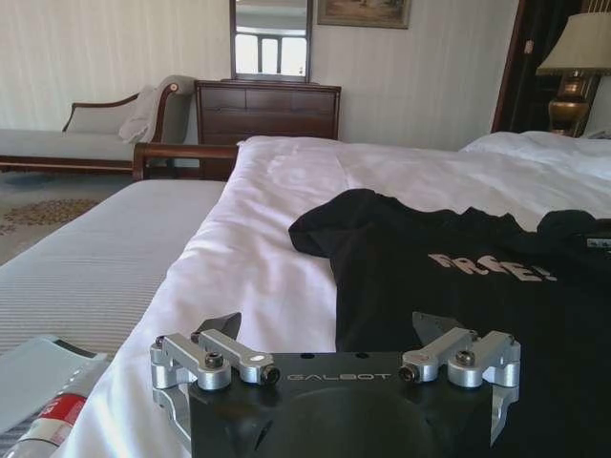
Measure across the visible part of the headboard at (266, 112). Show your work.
Physical size ≈ 113.5 cm
Opposite edges: (197, 112), (338, 112)
Size in pixels = 338 - 197 = 141 px
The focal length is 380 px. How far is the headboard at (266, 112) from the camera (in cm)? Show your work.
Distance = focal length * physical size / size in pixels = 380 * 113.5 / 141 = 305.9 cm
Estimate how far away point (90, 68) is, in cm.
328.4
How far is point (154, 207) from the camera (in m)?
1.25
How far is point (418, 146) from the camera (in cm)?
366.6
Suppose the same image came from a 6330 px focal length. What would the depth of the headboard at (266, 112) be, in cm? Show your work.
Distance = focal length * physical size / size in pixels = 6330 * 113.5 / 141 = 5095.4 cm
